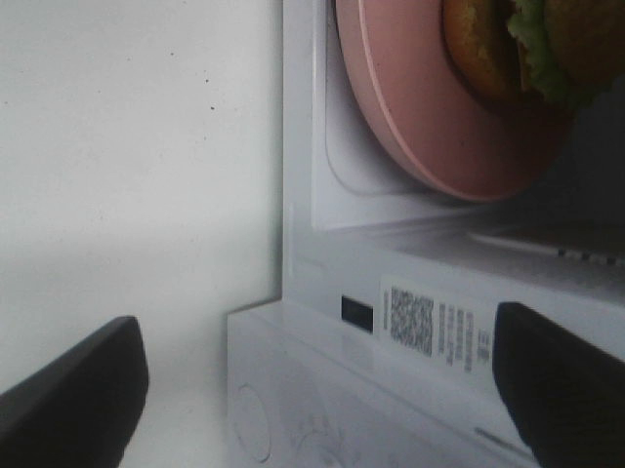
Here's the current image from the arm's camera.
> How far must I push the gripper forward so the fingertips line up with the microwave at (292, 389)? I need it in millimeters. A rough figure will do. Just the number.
53
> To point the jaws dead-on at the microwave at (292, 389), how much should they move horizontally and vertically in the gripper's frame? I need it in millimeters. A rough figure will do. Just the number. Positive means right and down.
[-7, +59]
